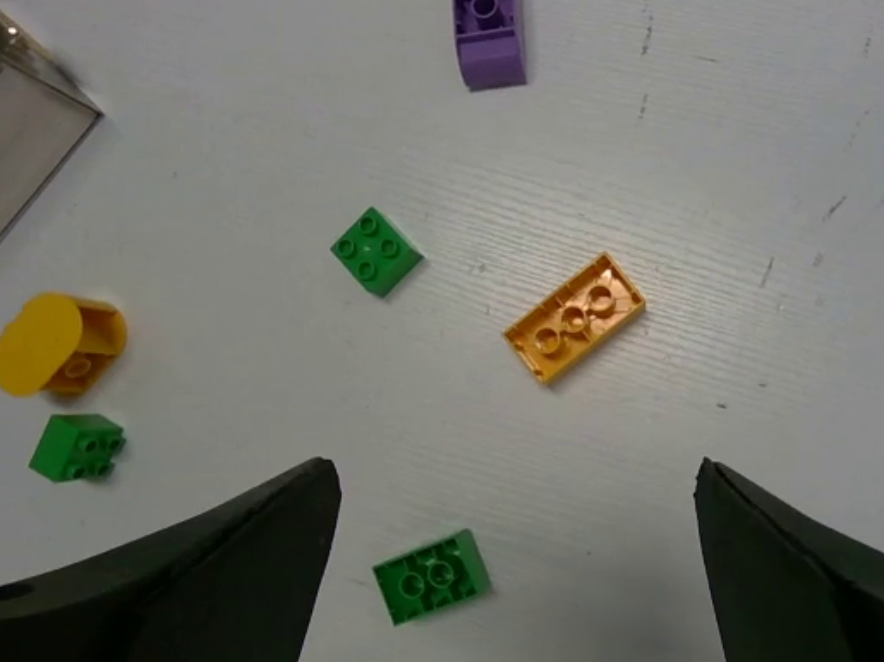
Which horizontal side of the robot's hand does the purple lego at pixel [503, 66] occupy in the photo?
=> left
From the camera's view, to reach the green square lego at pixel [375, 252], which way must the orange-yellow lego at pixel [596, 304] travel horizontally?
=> left
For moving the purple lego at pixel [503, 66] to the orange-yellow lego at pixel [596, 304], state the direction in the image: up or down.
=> down
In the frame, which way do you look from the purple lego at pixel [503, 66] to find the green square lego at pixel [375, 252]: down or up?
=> down
